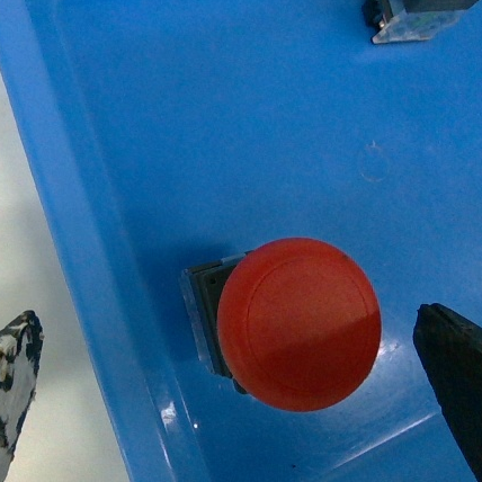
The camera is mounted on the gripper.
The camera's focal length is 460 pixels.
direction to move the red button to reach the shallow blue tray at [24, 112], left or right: left
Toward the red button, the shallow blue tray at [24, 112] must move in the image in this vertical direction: down.
